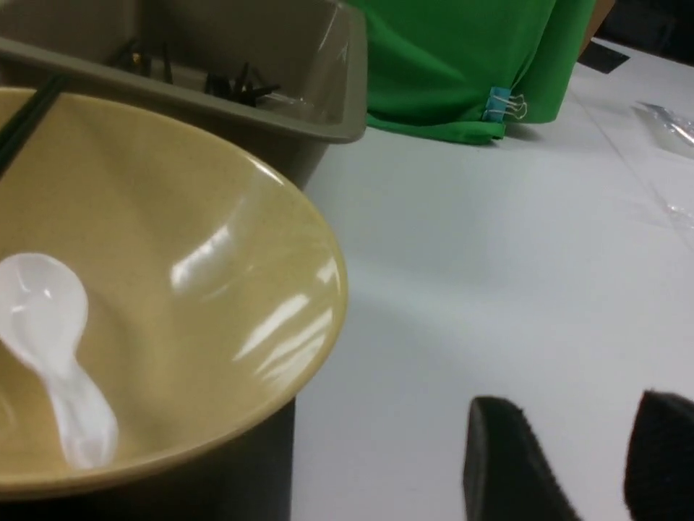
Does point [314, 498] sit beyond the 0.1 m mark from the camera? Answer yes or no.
Yes
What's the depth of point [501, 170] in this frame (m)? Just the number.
0.538
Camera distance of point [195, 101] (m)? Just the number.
0.315
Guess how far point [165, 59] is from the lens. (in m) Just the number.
0.527
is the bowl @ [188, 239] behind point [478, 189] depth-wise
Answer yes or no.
No
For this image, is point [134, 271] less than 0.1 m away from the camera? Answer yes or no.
No
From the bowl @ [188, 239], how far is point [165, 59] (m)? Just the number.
0.285
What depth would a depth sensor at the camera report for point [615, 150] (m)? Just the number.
0.632
